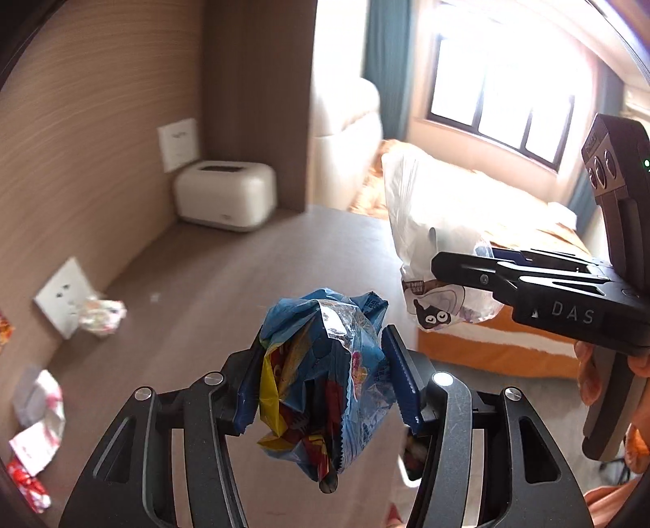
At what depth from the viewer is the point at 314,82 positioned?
0.301 meters

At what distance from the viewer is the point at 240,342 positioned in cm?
24.7

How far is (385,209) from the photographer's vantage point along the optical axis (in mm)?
1037

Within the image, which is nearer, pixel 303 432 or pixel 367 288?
pixel 303 432

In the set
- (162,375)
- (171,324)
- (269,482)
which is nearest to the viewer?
(269,482)

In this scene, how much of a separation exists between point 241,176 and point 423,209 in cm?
30.0

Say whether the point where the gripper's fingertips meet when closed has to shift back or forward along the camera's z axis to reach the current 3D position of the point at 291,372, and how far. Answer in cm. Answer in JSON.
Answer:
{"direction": "back", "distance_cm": 4.9}

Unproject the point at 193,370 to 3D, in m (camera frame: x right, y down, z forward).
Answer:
(-0.134, 0.100, 0.214)

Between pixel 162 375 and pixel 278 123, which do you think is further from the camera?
pixel 278 123

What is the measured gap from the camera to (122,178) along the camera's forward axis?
0.846 ft

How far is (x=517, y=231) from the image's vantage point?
1098 millimetres

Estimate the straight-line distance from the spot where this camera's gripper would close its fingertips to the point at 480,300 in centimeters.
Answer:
9.8

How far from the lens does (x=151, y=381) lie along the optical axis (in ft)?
0.636

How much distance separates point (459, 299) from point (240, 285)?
0.256m

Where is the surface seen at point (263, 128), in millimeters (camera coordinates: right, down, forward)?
(-106, -245, 367)

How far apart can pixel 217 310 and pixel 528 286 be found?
0.955 feet

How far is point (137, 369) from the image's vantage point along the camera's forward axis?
0.655 ft

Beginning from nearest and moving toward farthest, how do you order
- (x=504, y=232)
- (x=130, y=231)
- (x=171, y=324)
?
(x=171, y=324) < (x=130, y=231) < (x=504, y=232)

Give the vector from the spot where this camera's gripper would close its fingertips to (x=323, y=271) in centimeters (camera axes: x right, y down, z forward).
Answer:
(-0.2, -3.6, 21.0)

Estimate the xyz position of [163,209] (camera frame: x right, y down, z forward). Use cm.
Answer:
(-28.6, -11.0, 36.4)

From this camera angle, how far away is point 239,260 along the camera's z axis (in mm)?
344

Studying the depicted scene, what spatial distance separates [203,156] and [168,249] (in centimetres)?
20.4

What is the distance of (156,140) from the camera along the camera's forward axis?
0.293 meters

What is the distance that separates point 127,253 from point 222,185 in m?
0.194

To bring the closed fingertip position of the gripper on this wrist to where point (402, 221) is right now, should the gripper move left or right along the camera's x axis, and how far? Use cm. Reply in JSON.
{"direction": "right", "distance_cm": 4.5}

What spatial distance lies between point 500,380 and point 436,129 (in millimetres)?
2091

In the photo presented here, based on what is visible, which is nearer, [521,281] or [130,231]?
[521,281]
